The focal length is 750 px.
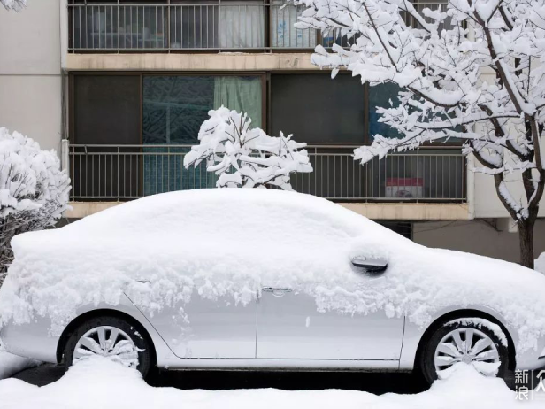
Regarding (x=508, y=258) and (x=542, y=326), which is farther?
(x=508, y=258)

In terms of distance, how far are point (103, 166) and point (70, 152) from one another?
71 cm

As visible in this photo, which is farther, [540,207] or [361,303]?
[540,207]

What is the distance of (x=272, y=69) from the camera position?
14.3 meters

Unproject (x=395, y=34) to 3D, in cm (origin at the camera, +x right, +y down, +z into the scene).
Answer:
(136, -189, 825)

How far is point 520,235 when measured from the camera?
9610 millimetres

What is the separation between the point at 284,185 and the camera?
10.5 metres

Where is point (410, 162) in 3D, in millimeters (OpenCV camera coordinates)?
(2665, -809, 14353)

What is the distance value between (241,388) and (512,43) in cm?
464

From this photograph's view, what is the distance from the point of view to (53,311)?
18.5 ft

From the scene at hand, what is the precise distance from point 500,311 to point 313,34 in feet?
32.1

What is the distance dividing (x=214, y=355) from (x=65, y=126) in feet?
34.0

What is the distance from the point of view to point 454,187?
47.2 feet

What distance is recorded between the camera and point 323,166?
14513 millimetres

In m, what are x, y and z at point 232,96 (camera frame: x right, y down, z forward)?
(-0.79, -2.12, 14.69)

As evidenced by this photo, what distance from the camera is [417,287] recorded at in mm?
5681

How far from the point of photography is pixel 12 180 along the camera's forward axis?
9156mm

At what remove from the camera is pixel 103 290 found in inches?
222

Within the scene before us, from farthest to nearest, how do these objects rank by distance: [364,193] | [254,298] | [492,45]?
[364,193], [492,45], [254,298]

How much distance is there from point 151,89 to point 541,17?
8804mm

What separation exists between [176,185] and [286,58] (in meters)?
3.24

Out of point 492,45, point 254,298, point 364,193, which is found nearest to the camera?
point 254,298

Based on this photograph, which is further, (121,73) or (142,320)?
(121,73)
